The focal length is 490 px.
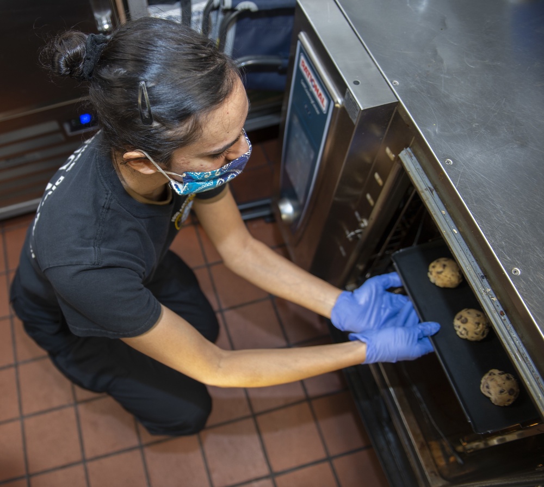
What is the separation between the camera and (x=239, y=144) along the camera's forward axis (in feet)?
3.37

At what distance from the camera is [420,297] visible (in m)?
1.18

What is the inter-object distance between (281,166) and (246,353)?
744 millimetres

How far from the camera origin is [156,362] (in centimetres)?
157

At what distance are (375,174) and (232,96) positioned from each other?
43cm

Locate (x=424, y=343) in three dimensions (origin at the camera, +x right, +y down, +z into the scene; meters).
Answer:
(0.38, 0.25, 1.21)

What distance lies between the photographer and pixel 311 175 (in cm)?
145

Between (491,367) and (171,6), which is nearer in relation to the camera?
(491,367)

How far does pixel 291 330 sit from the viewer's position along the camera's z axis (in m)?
1.96

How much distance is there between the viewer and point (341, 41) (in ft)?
3.64

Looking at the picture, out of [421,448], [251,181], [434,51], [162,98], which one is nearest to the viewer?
[162,98]

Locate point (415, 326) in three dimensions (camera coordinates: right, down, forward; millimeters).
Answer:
(340, 196, 1168)

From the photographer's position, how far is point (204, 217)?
1406mm

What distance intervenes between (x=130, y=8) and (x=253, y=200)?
99 centimetres

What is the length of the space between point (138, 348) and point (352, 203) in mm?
656

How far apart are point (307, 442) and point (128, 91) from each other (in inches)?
54.6

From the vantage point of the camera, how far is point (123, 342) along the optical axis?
154cm

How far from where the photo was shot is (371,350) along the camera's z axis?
3.99 ft

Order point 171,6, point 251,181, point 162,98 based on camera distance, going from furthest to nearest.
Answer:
point 251,181
point 171,6
point 162,98

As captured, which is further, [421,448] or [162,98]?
[421,448]

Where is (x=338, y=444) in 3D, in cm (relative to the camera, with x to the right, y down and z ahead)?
(24, 72, 176)

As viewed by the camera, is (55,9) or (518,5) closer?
(518,5)

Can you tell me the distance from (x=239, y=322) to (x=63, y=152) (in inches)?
38.1
